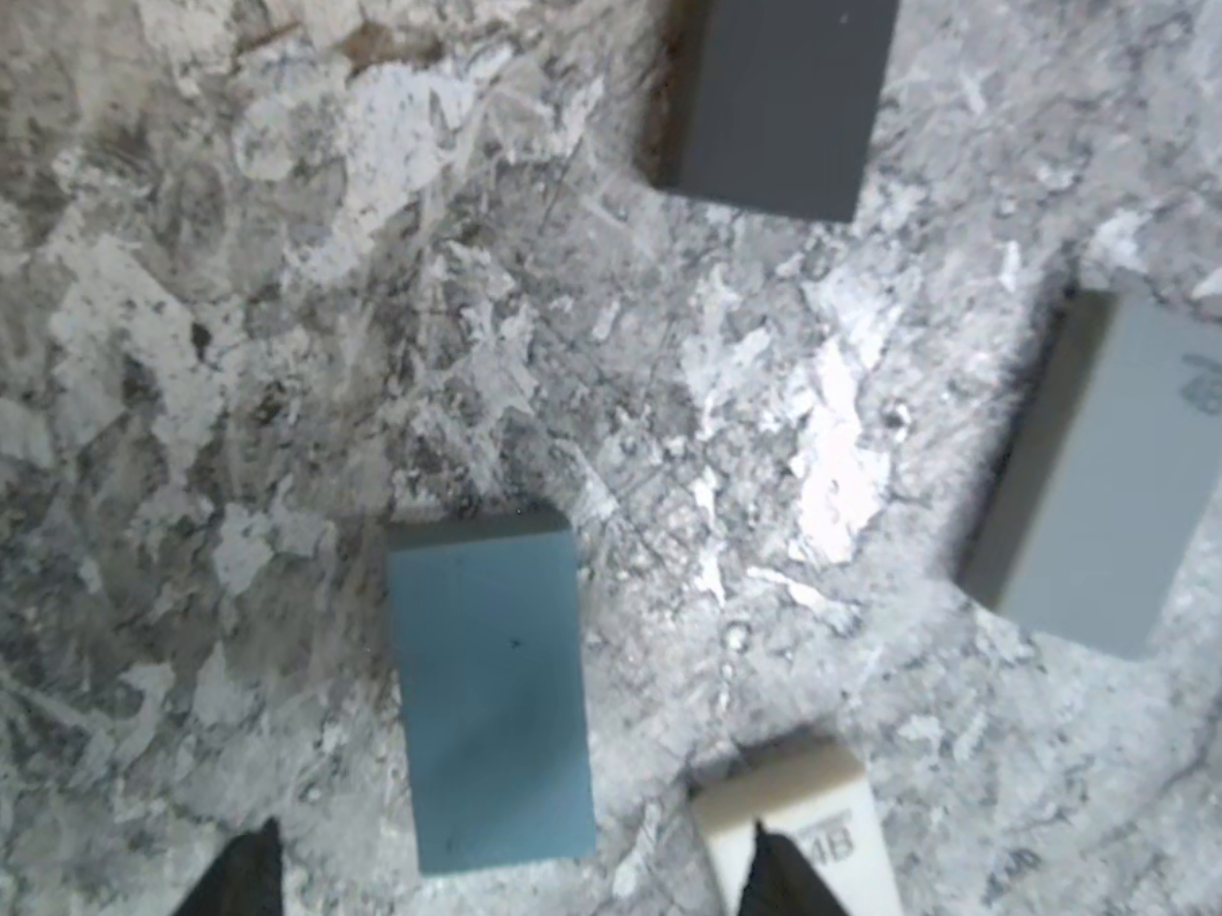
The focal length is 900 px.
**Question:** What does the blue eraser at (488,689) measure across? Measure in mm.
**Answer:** 24 mm

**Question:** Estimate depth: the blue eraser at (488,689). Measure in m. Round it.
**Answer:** 0.12 m

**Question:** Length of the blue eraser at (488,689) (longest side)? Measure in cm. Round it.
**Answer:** 5 cm

